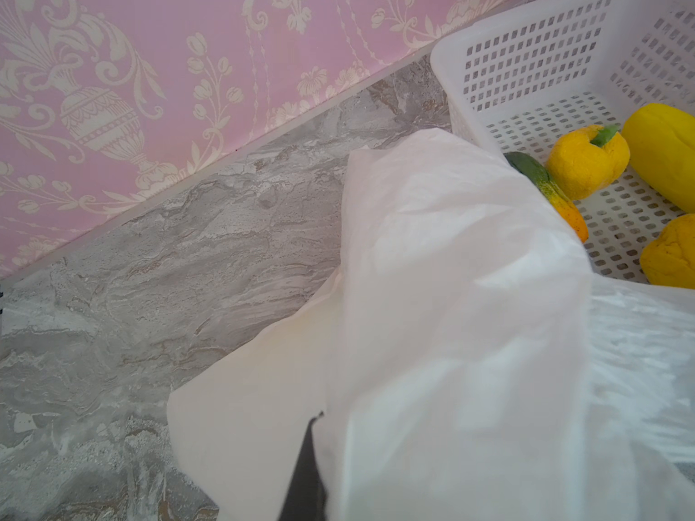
[INFO] the surface at (677, 20) depth (from camera) (cm): 33.8
[INFO] the surface at (412, 126) camera range (cm): 44.3
[INFO] the surface at (177, 338)–the surface at (548, 182) distance (cm): 44.1
